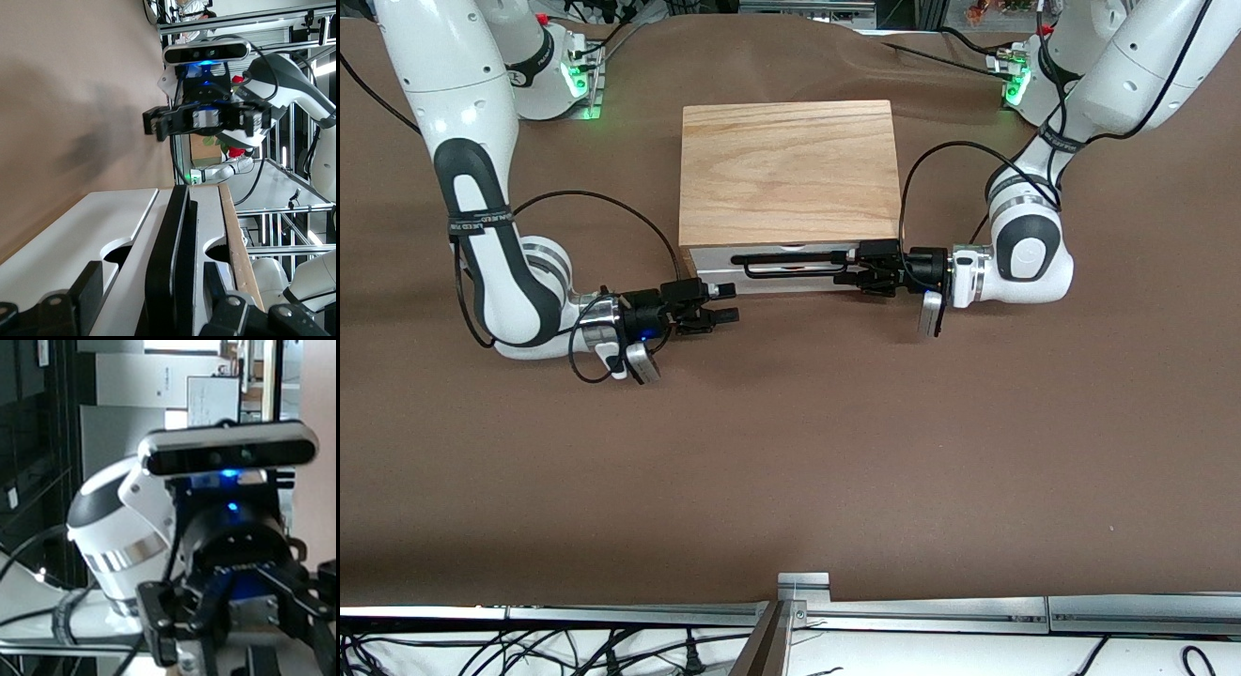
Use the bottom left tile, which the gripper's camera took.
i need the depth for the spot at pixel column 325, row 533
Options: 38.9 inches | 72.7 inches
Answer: 38.9 inches
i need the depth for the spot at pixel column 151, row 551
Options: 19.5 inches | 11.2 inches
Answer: 19.5 inches
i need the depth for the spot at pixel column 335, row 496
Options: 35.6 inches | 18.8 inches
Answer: 35.6 inches
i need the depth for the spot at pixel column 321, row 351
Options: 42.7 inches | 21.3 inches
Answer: 42.7 inches
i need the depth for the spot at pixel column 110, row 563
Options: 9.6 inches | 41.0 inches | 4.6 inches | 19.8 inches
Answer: 19.8 inches
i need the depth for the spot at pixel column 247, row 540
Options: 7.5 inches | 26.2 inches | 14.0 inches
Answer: 14.0 inches
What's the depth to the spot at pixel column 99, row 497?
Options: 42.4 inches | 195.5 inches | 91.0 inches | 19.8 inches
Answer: 19.8 inches
